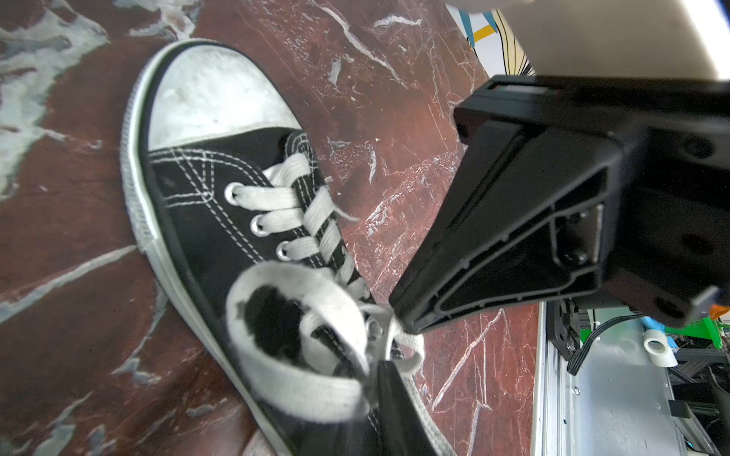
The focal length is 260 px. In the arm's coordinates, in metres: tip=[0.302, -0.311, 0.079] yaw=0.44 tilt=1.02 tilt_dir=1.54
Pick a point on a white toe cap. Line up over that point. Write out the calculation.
White toe cap: pixel (213, 94)
Spot straight below the gripper: (364, 371)
Gap right in the image ≈ -0.067 m
Gap up in the image ≈ 0.106 m
Image right, in the arm's axes = (cos(yaw), sin(yaw)) = (cos(0.44), sin(0.44)) = (0.905, 0.426)
Image up, in the arm's axes = (-sin(yaw), cos(yaw)) = (-0.426, 0.905)
Move = gap right × image right + gap up × image up = -0.067 × (0.905, 0.426) + 0.106 × (-0.426, 0.905) = (-0.106, 0.067) m
New position = tip + move = (0.302, -0.311) + (-0.106, 0.067) = (0.196, -0.244) m
Distance to move = √((-0.106)² + 0.067²) = 0.125 m
Lined up already (within 0.02 m)? 0.125 ≥ 0.02, so no
